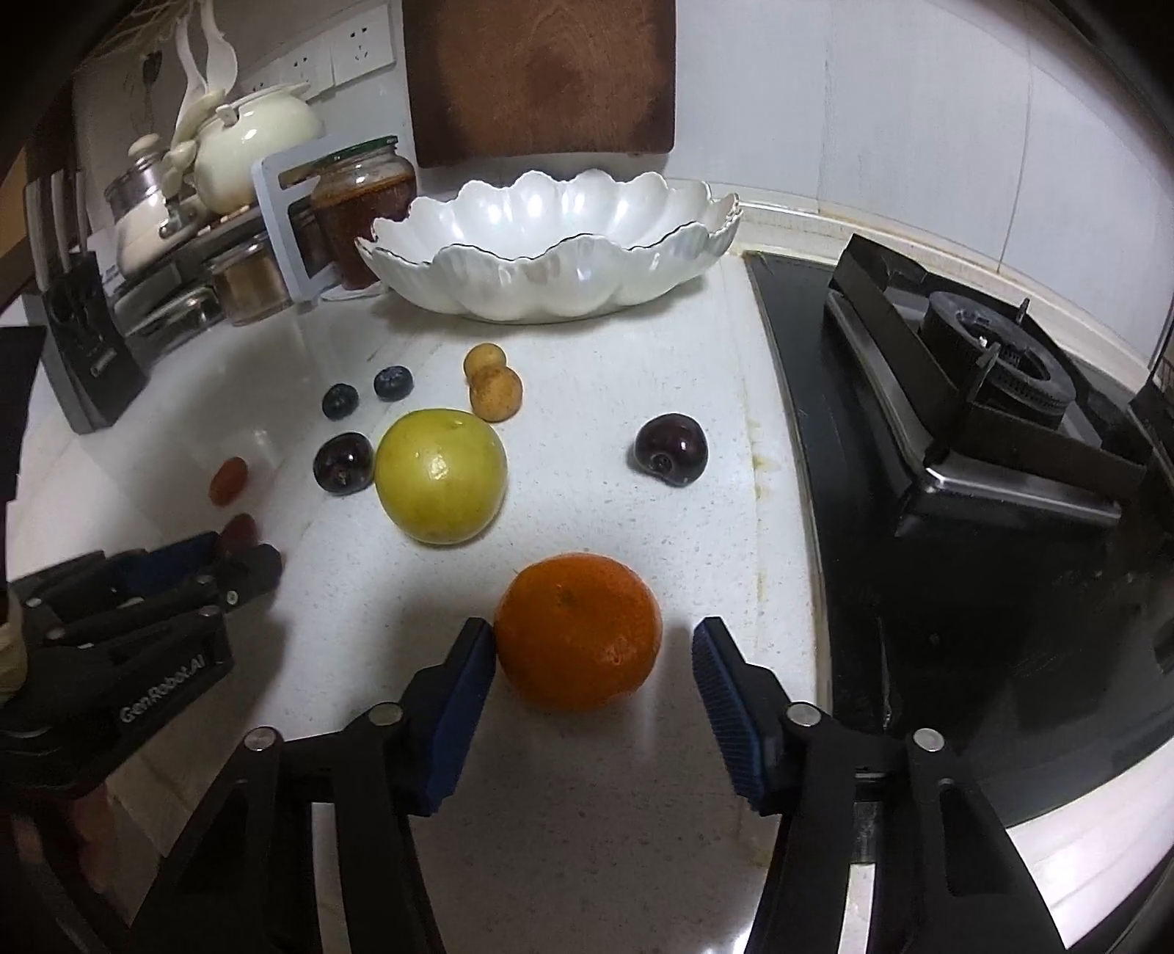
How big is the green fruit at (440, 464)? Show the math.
Real size ≈ 4.7 cm
Edges: (440, 408), (440, 546)
Apparent size = 546 − 408 = 138 px
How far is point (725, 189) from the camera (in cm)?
36.6
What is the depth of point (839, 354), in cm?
24.3
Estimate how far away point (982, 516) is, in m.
0.155
